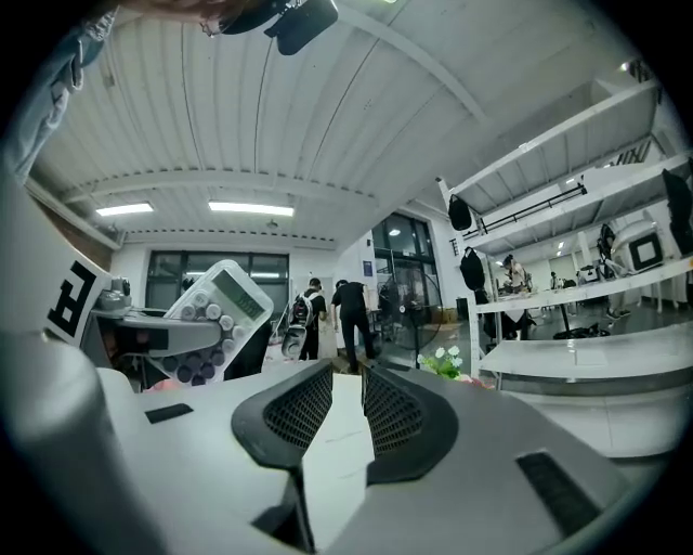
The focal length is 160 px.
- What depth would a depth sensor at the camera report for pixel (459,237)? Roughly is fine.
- 1.0 m
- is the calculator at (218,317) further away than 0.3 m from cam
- no
